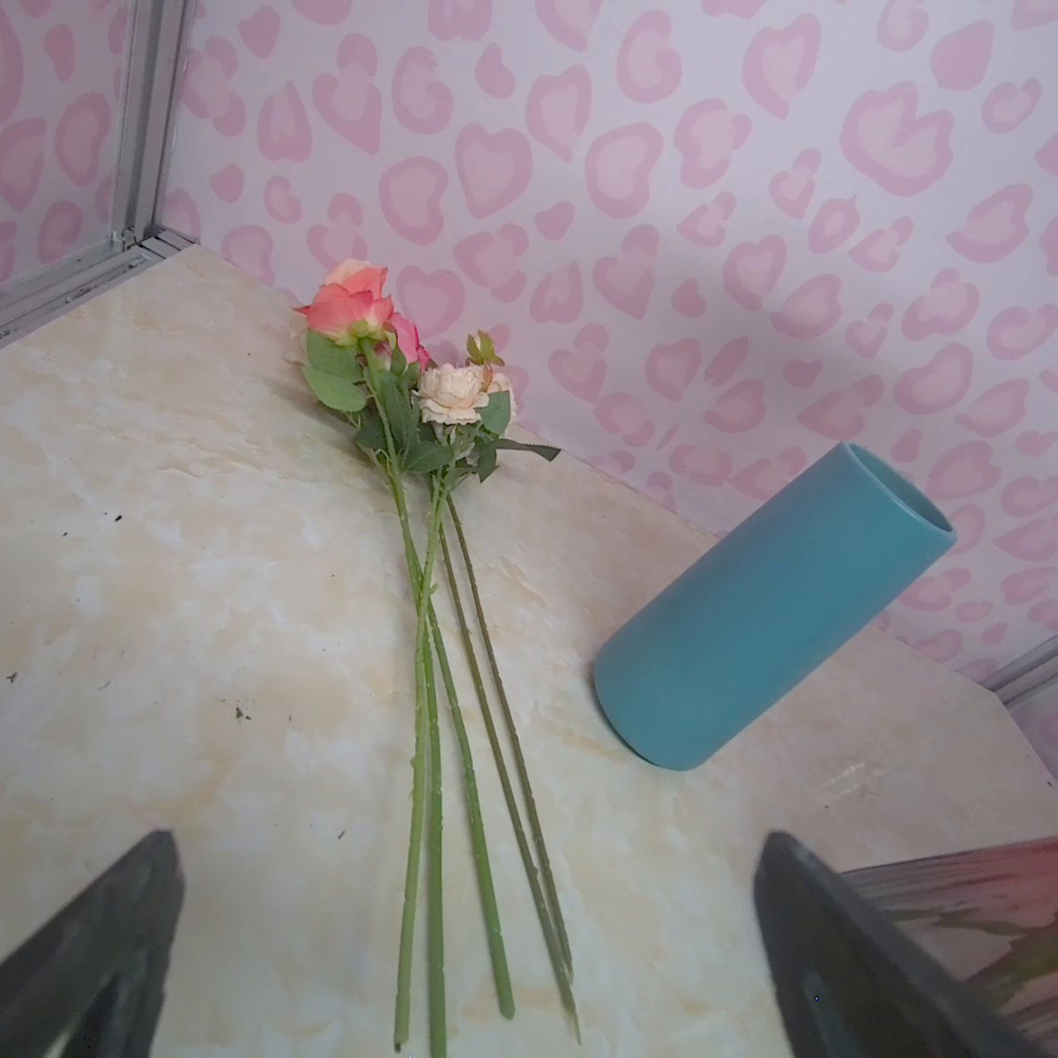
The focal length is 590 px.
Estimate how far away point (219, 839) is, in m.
0.256
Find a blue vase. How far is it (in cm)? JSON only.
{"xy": [845, 538], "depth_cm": 30.1}
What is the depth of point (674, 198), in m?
0.553
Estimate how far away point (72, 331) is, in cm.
42.2
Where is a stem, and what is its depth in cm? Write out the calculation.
Position in the image: (522, 769)
Edge pixels: (453, 505), (571, 969)
Apparent size = √((571 − 453)² + (969 − 505)²) = 479 px
Real size ≈ 28.8 cm
Depth = focal length × real size ÷ apparent size = 590 × 28.8 ÷ 479 = 35.5 cm
